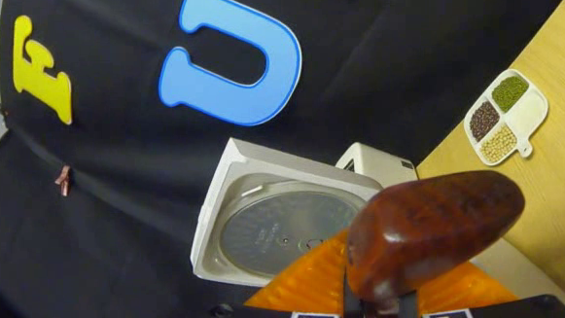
(1) How far back from the lens is the spoon near <434, 226>?
Solution: 6.9 centimeters
(2) How far does the camera sit from the spot at <136, 41>?
Solution: 62.6 centimeters
(3) What is the distance between the camera and the spot at <325, 292>?
Solution: 9.7 centimeters
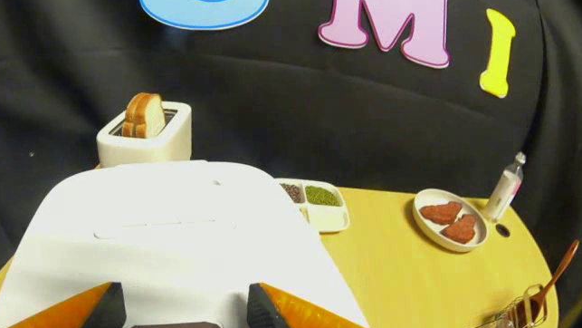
(4) How far back from the lens is the spot at <269, 42>?
Solution: 56.0 centimeters
(5) How far does the camera sit from the spot at <151, 124>?
Solution: 41.2 centimeters
(6) What is the distance between the camera and the spot at <252, 122>?
Solution: 64.2 centimeters
